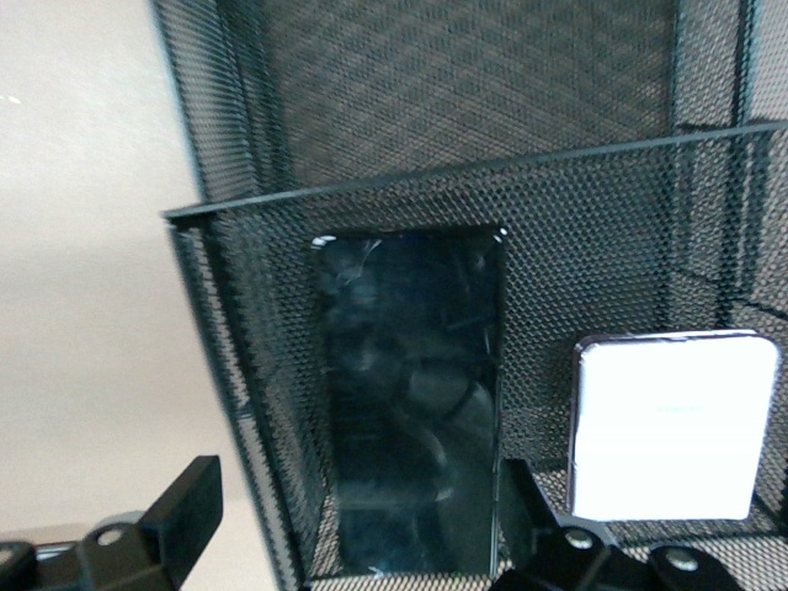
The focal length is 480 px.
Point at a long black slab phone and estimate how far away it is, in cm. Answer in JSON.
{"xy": [411, 419], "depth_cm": 19.7}
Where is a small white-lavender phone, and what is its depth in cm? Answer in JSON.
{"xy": [671, 424], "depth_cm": 19.0}
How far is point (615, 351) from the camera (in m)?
0.182
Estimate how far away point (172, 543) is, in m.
0.116
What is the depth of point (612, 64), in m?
0.279
